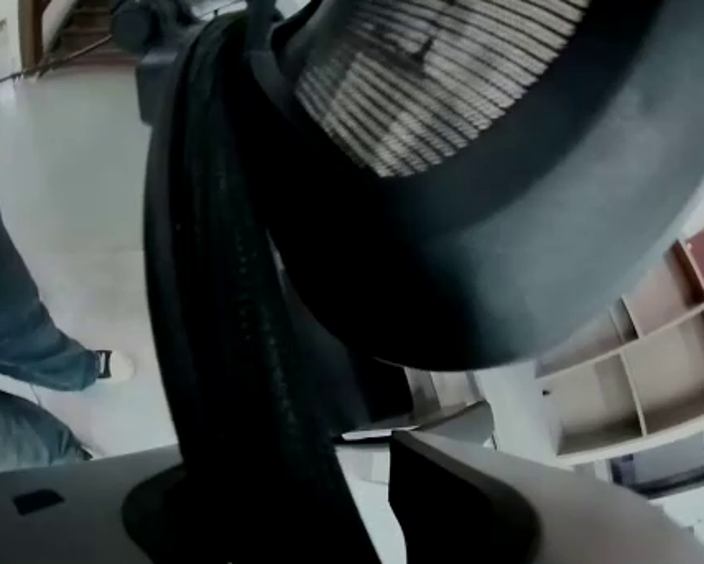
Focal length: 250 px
Q: What's the camera's distance to the surface at (x=127, y=403)?
A: 63.2 cm
Q: What's the distance to the surface at (x=134, y=408) from the camera position?
A: 63.6 cm
Q: how far away is the surface at (x=518, y=393) from the surface at (x=155, y=397)
A: 121.9 cm
Q: For this image, determine the depth of the surface at (x=518, y=393).
A: 60.5 cm
Q: Estimate the distance between the camera and the surface at (x=143, y=374).
A: 71.3 cm
Q: How far away from the viewer does the surface at (x=111, y=357) sit?
A: 65.4 cm
Q: How far off is the surface at (x=134, y=408) from the surface at (x=111, y=357)?
A: 21.3 cm
